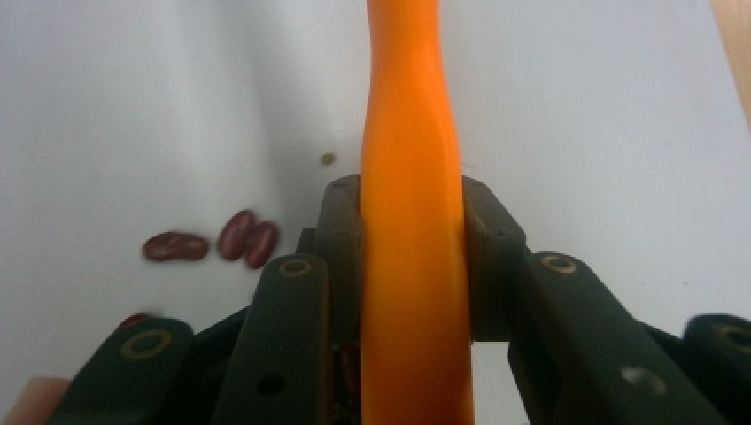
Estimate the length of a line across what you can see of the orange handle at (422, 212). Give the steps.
True size ~ 2.0 cm
Edge pixels: (362, 212), (461, 212)
Apparent size = 461 - 362 = 99 px
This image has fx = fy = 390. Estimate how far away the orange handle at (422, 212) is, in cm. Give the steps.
Depth = focal length * true size / apparent size = 390 * 2.0 / 99 = 7.9 cm
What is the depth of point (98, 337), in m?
0.106
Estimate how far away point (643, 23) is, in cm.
20.9
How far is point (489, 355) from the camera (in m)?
0.149
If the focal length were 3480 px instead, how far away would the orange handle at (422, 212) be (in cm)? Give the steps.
Depth = focal length * true size / apparent size = 3480 * 2.0 / 99 = 70.3 cm
